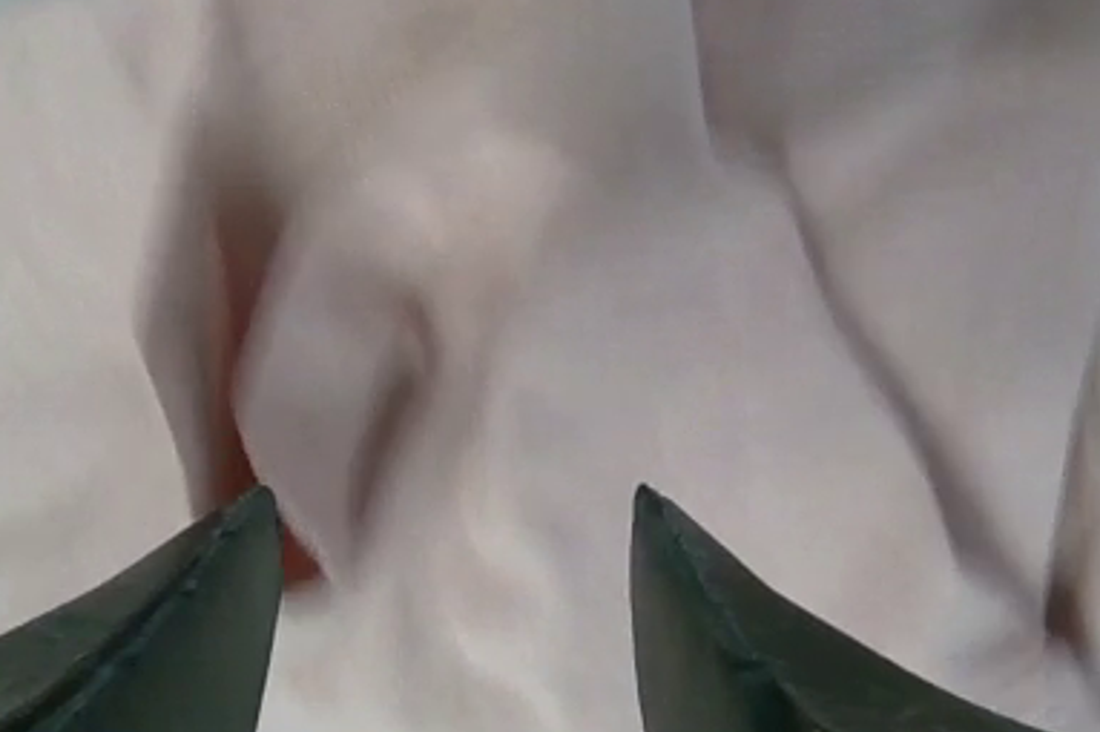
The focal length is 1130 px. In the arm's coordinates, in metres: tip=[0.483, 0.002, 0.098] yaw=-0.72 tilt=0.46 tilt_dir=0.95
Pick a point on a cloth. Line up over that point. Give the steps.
Cloth: pixel (751, 139)
Going straight down, the gripper lands at: (490, 306)
Offset right in the picture ≈ 0.048 m
Offset up in the picture ≈ 0.034 m
Picture right, in the arm's axes = (cos(yaw), sin(yaw)) = (cos(-0.72), sin(-0.72)) = (0.752, -0.659)
Picture up, in the arm's axes = (-sin(yaw), cos(yaw)) = (0.659, 0.752)
Move = offset right · picture right + offset up · picture up = 0.048 · (0.752, -0.659) + 0.034 · (0.659, 0.752) = (0.059, -0.006) m
Goal = tip + move = (0.483, 0.002) + (0.059, -0.006) = (0.542, -0.004) m
Distance to move = √(0.059² + (-0.006)²) = 0.059 m
Lined up already (within 0.02 m)? 0.059 ≥ 0.02, so no
